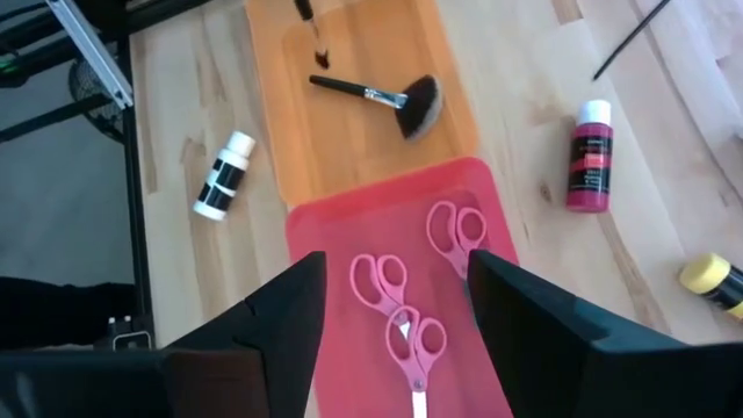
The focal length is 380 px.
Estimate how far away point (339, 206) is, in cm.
36.2
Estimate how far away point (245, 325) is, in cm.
6.3
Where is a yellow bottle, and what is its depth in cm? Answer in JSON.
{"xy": [711, 276], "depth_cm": 29.0}
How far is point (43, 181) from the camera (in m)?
1.674
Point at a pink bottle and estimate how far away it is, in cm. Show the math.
Position in the image: (591, 157)
Endpoints: (586, 213), (594, 100)
Size in the image = √((594 - 586)² + (213 - 100)²) = 113 px
True size ≈ 10.2 cm
Distance = focal length · true size / size in the image = 380 · 10.2 / 113 = 34.3 cm
